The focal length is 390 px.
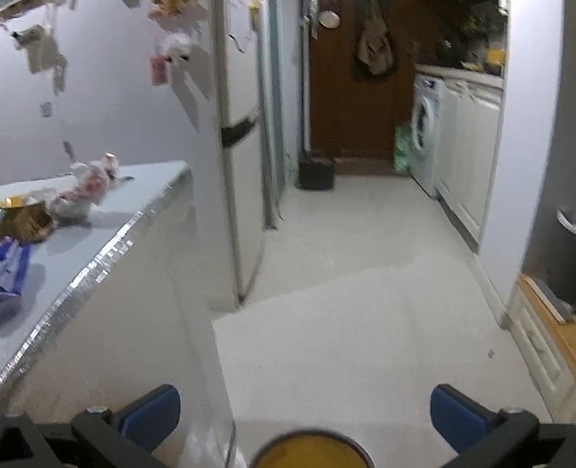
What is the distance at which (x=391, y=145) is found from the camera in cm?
317.2

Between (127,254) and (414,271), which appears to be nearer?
(127,254)

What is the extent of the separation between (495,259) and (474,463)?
1.61 m

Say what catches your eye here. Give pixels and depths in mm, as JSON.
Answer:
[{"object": "yellow bin", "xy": [311, 462], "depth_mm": 729}]

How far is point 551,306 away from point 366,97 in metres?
2.42

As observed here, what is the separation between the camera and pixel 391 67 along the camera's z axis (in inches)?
114.03

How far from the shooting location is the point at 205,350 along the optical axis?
729mm

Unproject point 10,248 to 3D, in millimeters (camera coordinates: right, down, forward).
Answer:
(-284, 3, 322)

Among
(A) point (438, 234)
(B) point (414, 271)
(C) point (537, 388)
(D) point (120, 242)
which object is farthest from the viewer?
(A) point (438, 234)

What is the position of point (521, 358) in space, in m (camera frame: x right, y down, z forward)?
(0.842, 0.423, 1.152)

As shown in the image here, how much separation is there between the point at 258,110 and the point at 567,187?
4.179 ft

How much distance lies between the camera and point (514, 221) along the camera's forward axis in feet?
4.18

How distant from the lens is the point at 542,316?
1028 millimetres

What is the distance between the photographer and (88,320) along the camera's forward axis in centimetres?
34.7

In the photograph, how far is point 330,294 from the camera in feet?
5.13

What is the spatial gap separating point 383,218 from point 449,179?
18.46 inches

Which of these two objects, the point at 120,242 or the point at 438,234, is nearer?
the point at 120,242

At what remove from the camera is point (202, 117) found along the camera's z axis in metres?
1.18
